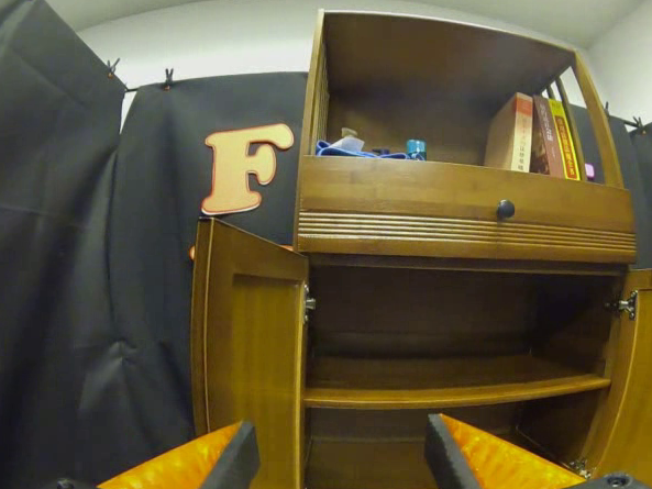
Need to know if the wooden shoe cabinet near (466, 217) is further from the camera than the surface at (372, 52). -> No
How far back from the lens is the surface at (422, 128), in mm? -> Approximately 889 mm
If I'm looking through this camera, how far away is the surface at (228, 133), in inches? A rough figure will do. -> Approximately 42 in
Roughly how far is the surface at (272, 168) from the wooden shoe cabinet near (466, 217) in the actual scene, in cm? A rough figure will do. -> Approximately 68 cm
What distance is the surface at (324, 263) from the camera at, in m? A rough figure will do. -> Approximately 0.47 m
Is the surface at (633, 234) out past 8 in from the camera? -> Yes
